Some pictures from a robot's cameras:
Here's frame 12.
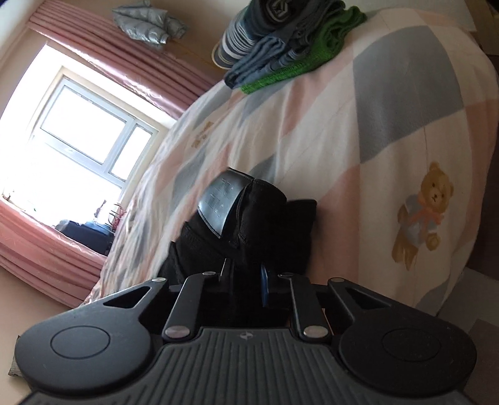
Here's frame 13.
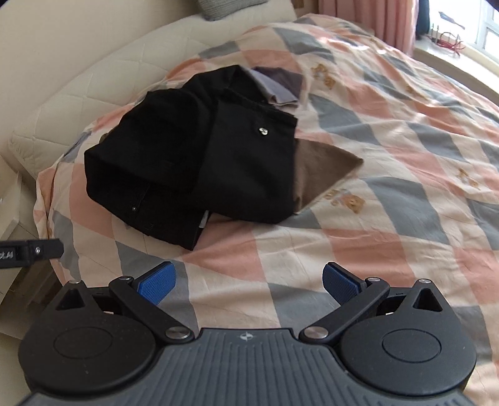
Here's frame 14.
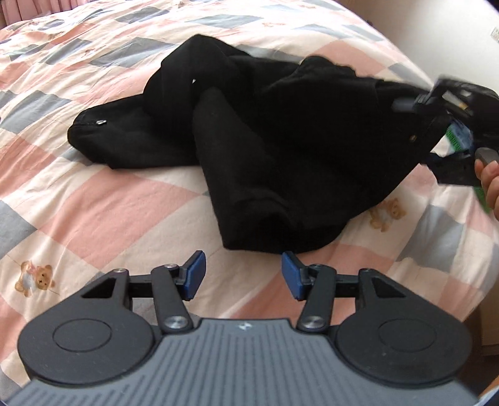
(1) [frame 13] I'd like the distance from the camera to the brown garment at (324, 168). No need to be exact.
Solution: 0.43 meters
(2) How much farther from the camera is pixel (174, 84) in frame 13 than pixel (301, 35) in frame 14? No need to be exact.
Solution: 0.08 meters
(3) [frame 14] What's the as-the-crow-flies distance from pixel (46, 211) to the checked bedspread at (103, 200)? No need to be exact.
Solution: 0.10 meters
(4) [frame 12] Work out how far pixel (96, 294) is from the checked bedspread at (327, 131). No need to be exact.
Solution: 1.52 meters
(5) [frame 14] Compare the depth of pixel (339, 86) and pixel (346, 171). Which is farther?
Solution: pixel (346, 171)
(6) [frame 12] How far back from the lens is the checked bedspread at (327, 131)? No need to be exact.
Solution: 0.20 meters
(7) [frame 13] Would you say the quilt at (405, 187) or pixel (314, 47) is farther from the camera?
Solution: pixel (314, 47)
